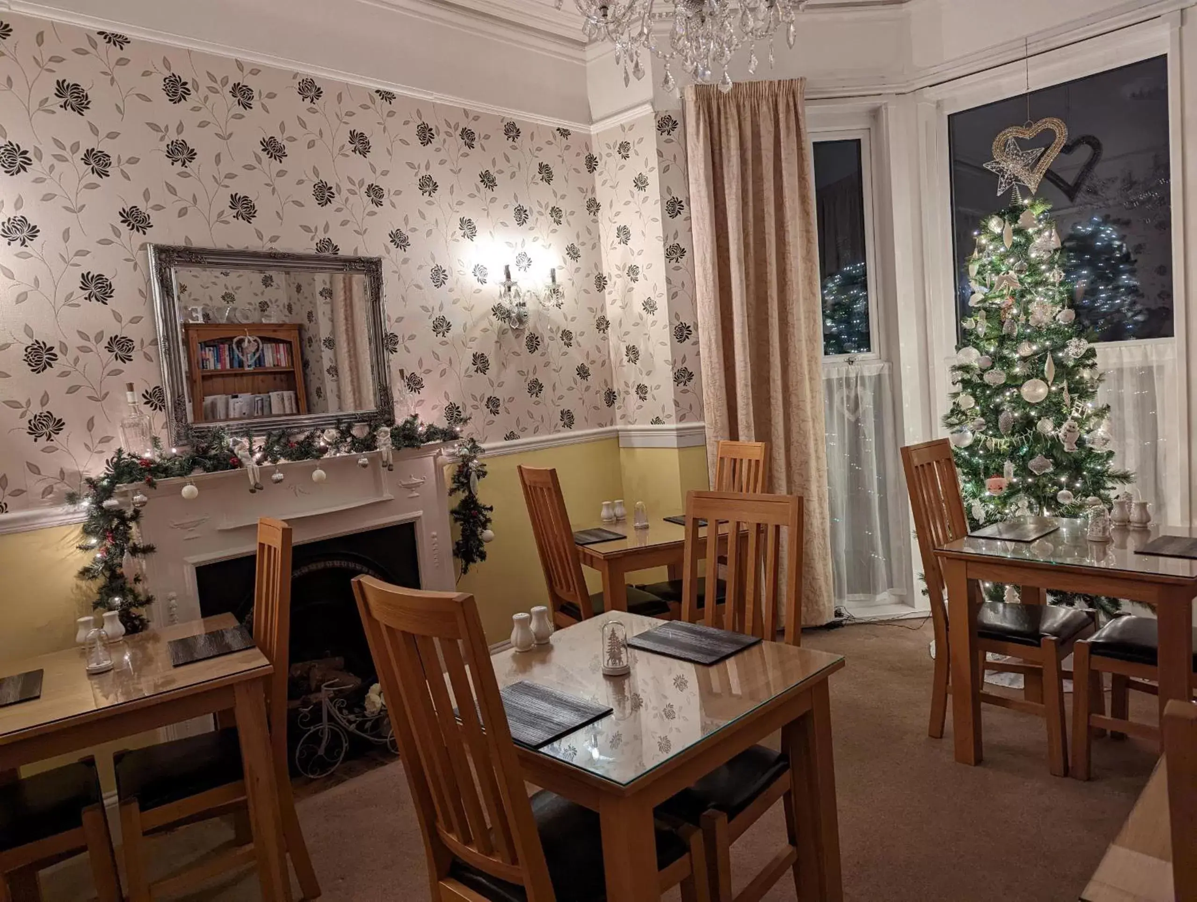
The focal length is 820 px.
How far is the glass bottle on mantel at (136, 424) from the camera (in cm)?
305.9
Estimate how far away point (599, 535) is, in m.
3.641
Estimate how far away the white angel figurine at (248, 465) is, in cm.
316.6
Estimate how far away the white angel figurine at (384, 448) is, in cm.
353.9
